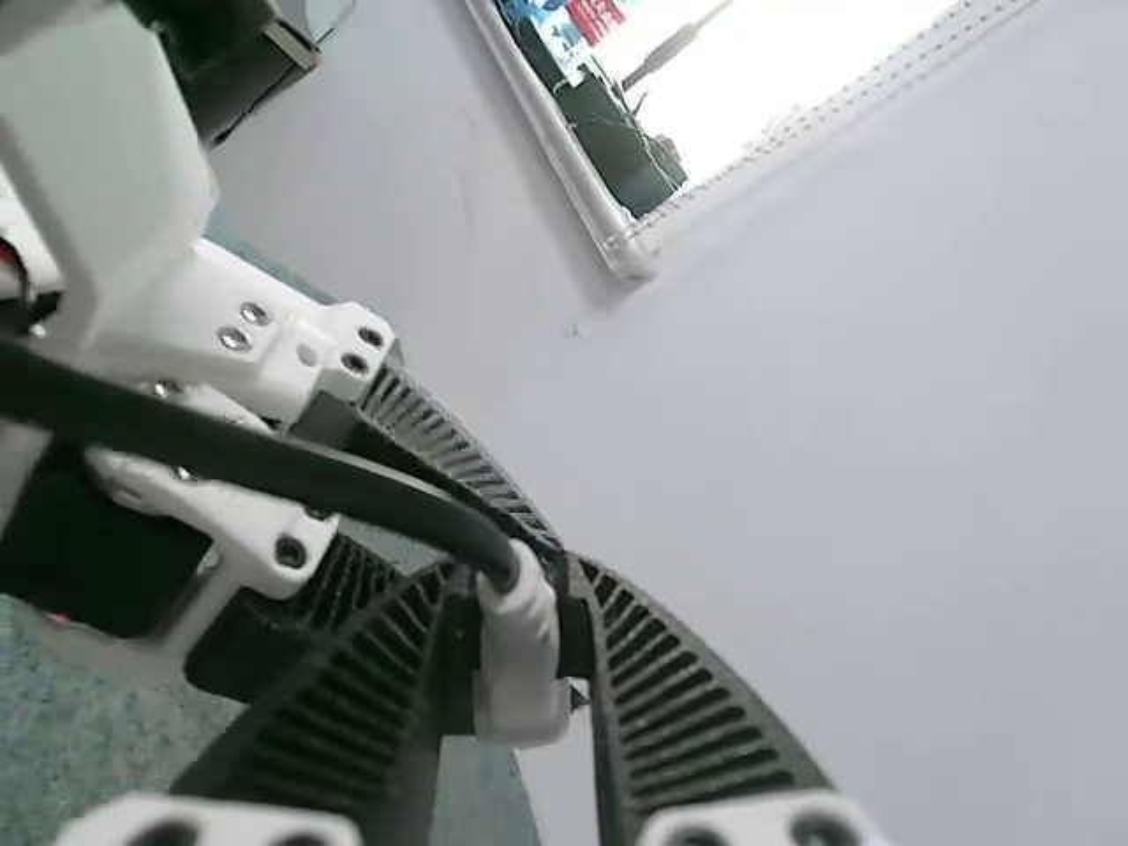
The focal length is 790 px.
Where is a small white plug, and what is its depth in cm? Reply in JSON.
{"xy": [504, 661], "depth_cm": 11.4}
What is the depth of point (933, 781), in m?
0.452
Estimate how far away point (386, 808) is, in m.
0.079
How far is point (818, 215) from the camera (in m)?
0.610
